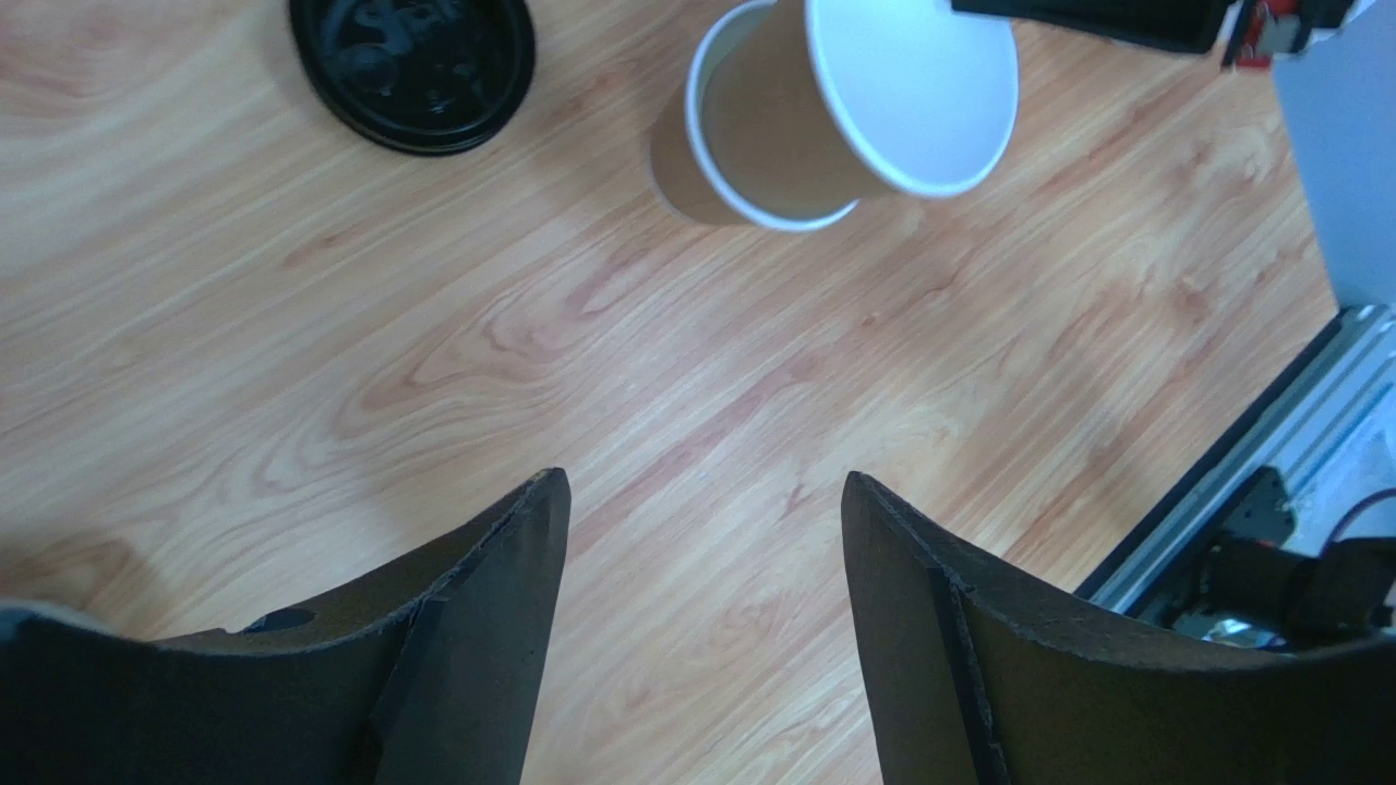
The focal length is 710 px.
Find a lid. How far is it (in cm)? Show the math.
Location: (412, 65)
Edge pixels: (309, 78), (531, 78)
Apparent span = 531 - 309 = 222 px
Actual span ≈ 8.5 cm
Depth = focal length × actual span / apparent span = 710 × 8.5 / 222 = 27.2 cm
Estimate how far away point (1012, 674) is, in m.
0.065
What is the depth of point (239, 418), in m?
0.293
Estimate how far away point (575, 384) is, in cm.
34.8
